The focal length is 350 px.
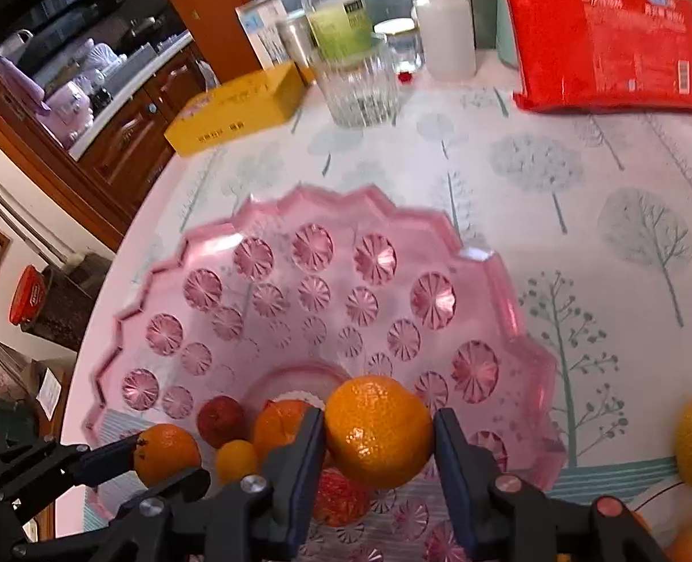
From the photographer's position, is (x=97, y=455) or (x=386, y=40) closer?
(x=97, y=455)

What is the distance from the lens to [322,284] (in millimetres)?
222

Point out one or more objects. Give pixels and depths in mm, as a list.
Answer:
- bowl (321, 298): 223 mm

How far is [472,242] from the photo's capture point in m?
0.237

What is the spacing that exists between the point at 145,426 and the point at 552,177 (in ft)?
1.201

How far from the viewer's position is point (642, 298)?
0.176m

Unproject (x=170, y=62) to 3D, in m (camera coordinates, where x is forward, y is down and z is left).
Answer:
(1.199, -1.000, 0.799)

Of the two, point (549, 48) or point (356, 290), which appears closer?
point (356, 290)

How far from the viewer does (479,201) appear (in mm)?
255

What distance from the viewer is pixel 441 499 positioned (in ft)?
0.447

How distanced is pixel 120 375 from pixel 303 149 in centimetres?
27.7

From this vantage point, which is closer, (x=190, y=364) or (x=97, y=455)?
(x=97, y=455)

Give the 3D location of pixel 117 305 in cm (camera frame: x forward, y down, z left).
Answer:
(33.5, 1.8, 26.0)

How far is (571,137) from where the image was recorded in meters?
0.266

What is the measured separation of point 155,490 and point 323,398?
11.8 cm

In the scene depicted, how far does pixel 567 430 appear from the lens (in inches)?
6.14

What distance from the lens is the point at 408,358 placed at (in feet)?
0.612

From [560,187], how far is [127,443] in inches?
13.75
